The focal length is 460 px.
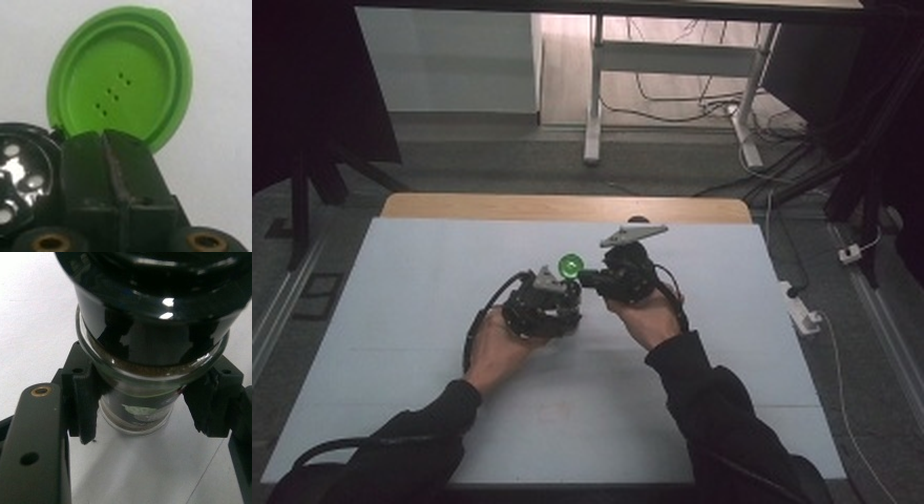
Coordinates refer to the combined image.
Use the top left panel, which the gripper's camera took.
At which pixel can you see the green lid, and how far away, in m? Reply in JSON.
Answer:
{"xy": [121, 79], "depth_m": 0.121}

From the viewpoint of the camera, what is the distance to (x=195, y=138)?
244mm

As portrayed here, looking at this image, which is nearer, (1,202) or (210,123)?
(1,202)

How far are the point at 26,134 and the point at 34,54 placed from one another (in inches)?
6.89

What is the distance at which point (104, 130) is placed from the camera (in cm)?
12.3

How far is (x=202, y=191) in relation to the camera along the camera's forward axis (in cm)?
22.6

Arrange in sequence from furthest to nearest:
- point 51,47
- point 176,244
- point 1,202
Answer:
point 51,47
point 1,202
point 176,244

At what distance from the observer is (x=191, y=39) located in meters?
0.286

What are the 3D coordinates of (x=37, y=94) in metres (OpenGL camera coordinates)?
(-0.052, 0.018, -0.264)

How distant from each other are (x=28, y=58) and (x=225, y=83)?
117 millimetres

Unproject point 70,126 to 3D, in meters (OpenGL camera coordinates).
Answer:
(-0.015, 0.000, -0.125)

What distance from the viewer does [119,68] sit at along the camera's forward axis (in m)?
0.122

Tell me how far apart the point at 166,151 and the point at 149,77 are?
124mm

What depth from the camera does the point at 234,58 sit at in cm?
27.6

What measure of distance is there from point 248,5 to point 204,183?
0.431 feet

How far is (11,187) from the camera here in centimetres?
10.8

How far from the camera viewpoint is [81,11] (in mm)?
305

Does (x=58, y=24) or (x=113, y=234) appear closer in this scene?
(x=113, y=234)
